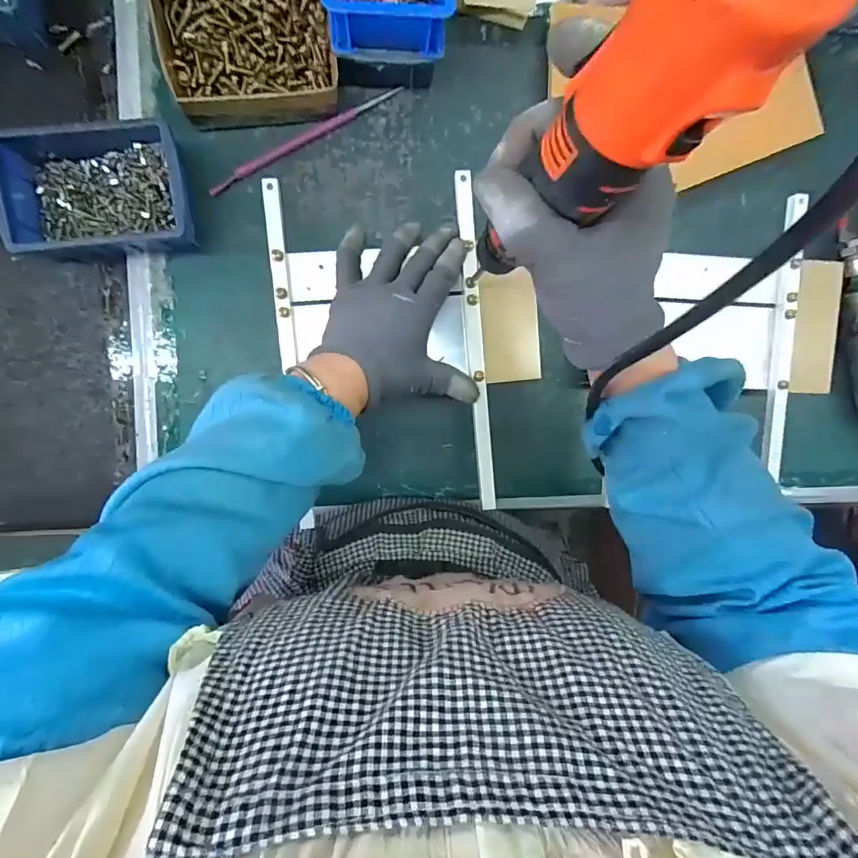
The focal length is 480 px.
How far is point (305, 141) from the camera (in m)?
0.438
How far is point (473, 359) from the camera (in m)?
0.410
